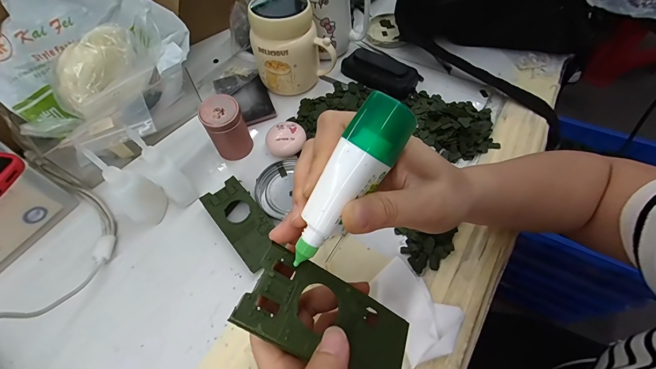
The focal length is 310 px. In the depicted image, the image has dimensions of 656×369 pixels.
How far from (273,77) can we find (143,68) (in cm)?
14.8

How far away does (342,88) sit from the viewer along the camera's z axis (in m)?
0.44

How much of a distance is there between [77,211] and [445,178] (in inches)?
15.82

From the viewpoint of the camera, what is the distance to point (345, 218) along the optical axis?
5.88 inches

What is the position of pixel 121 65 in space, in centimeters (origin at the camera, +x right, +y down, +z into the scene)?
(-21.8, -12.5, 32.7)

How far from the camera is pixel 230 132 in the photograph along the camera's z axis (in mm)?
349

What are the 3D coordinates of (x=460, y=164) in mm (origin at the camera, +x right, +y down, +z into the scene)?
(161, -24, 376)

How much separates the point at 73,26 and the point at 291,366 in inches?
17.43

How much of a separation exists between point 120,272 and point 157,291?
0.05m

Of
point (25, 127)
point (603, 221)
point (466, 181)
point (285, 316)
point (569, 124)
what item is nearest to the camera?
point (285, 316)

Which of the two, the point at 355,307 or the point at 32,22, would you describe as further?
the point at 32,22

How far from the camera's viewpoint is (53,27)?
34.8 centimetres

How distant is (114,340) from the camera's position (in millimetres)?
288

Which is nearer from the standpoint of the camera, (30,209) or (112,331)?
(112,331)

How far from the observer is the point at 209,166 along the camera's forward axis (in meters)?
0.38

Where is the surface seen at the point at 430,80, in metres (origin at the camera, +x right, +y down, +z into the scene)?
(0.147, -0.149, 0.445)

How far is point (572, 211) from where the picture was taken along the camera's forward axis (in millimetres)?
276

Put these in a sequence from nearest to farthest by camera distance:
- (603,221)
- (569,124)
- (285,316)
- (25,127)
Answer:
(285,316) → (603,221) → (25,127) → (569,124)

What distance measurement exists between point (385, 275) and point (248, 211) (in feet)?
0.51

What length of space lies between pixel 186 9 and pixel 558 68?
558 millimetres

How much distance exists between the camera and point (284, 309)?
0.16 metres

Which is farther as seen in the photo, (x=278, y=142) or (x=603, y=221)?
(x=278, y=142)

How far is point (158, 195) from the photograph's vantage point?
0.34 metres
